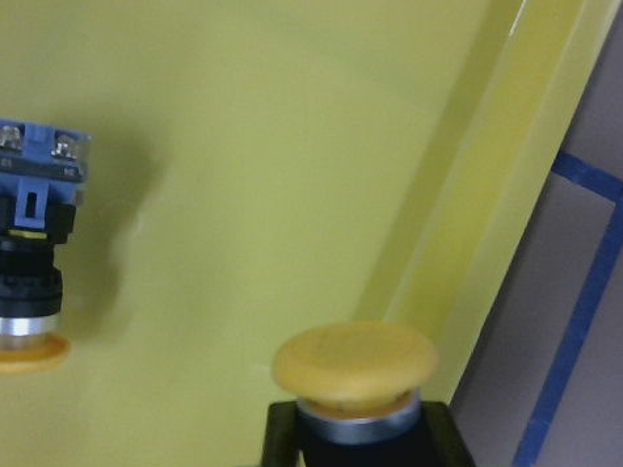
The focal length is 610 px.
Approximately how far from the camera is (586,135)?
0.255 meters

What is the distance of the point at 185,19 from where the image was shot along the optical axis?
225 millimetres

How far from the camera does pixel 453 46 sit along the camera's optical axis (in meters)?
0.242

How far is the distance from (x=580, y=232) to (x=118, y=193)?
0.188 meters

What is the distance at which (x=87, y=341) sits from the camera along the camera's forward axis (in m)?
0.225

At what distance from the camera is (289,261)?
23.5cm

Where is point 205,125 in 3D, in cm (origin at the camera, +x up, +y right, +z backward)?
(4.1, -4.0, -22.8)

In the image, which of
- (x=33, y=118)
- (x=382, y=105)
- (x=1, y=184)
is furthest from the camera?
(x=382, y=105)

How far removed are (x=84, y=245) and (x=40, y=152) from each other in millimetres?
47

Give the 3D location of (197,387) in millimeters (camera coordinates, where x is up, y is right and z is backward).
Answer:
(-58, -43, -232)

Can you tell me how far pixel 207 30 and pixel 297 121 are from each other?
47 mm

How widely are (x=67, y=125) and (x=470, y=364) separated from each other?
182mm

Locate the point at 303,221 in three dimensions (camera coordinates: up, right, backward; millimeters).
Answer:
(5, -3, -236)

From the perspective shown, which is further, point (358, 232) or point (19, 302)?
point (358, 232)

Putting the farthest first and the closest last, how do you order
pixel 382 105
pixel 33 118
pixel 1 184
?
pixel 382 105
pixel 33 118
pixel 1 184

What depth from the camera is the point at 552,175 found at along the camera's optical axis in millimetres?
253

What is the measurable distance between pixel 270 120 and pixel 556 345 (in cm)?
15.1

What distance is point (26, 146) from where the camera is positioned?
7.29 inches

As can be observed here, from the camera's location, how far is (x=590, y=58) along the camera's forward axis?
0.222 metres

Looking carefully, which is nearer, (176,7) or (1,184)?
(1,184)

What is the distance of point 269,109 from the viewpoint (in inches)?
9.13
